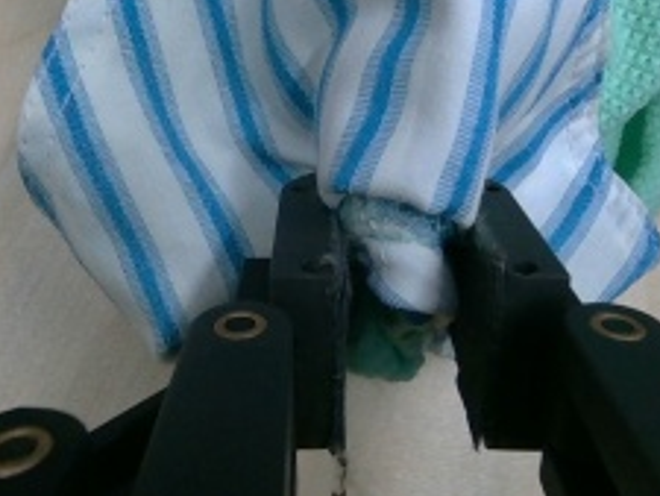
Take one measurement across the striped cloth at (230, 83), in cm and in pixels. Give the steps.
Real size ≈ 8.6 cm
Edge pixels: (26, 108), (606, 39)
Apparent size = √((606 - 26)² + (108 - 39)²) = 584 px
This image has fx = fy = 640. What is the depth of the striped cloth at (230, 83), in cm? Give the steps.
Distance from the camera = focal length × real size / apparent size = 640 × 8.6 / 584 = 9.4 cm
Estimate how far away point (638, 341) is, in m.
0.07
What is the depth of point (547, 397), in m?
0.08
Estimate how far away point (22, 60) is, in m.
0.15
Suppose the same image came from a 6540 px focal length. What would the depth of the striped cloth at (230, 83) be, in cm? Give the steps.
Distance from the camera = focal length × real size / apparent size = 6540 × 8.6 / 584 = 96.3 cm
